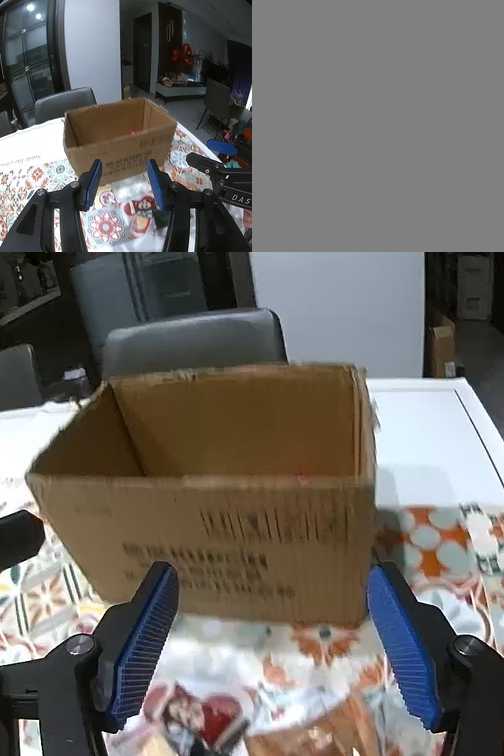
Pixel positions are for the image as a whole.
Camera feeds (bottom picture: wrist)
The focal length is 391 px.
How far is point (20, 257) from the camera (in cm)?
229.9
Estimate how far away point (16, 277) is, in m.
2.29
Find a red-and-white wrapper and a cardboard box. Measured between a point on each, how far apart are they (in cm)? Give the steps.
Red-and-white wrapper: pixel (199, 714), depth ≈ 22.1 cm
Cardboard box: pixel (218, 496), depth ≈ 20.7 cm
Difference in the image plane ≈ 15.3 cm
Depth difference = 22.1 - 20.7 = 1.4 cm
Straight-line distance = √(difference in the image plane² + depth difference²) = √(15.3² + 1.4²) = 15.4 cm
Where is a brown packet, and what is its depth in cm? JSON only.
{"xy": [312, 755], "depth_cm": 17.8}
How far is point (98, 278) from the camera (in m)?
1.40
